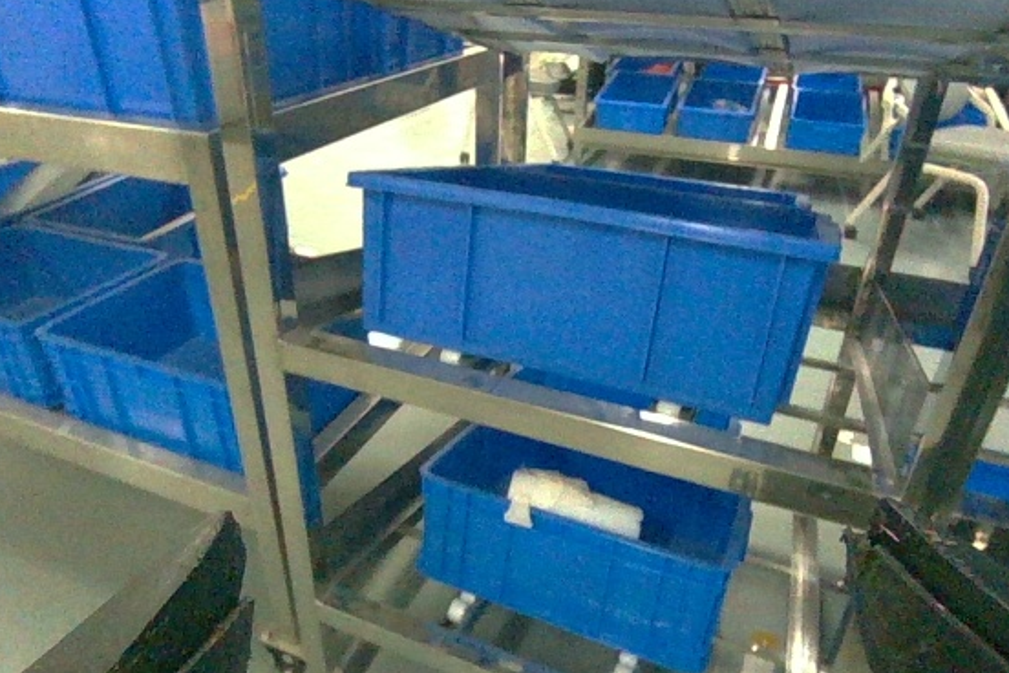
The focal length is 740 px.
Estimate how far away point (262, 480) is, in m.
0.97
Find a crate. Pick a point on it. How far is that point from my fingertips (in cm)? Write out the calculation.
Where the fingertips would meet: pixel (552, 538), depth ~ 10.0 cm
Crate: pixel (646, 597), depth ~ 92.4 cm
Forward = object depth - fingertip depth = 92.4 - 10.0 = 82.4 cm
Right of the fingertips ~ 18.8 cm
Down from the fingertips ~ 26.1 cm
Straight-line distance = sqrt(forward**2 + right**2 + down**2) = sqrt(82.4**2 + 18.8**2 + 26.1**2) = 88.5 cm
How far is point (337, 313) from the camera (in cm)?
89.2
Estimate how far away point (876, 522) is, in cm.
9.7
